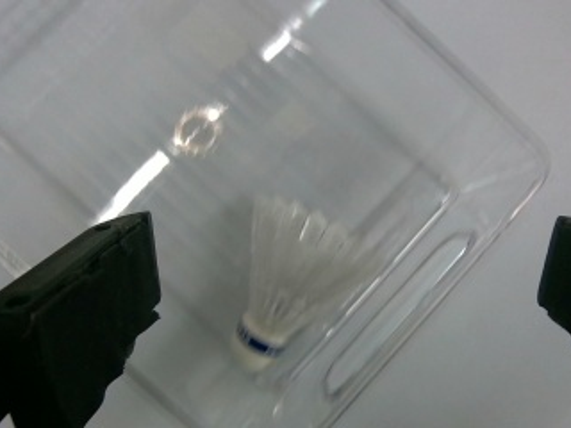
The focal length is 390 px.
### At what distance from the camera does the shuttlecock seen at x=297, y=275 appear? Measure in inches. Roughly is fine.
Around 8 in.

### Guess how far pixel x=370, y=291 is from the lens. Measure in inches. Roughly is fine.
Around 8 in.

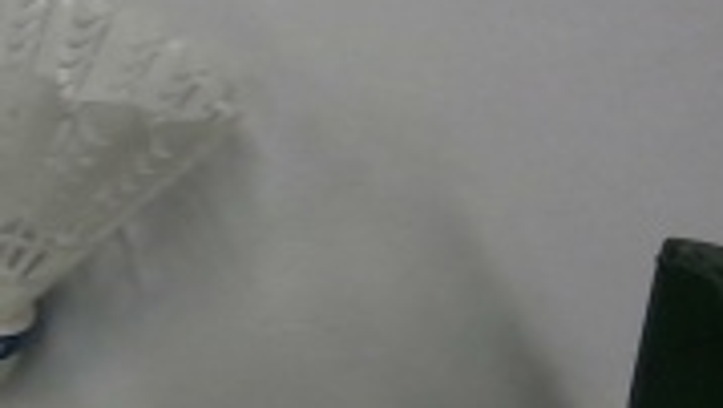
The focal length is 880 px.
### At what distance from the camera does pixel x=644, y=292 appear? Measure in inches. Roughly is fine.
Around 6 in.

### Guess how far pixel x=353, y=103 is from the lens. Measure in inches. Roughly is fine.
Around 6 in.

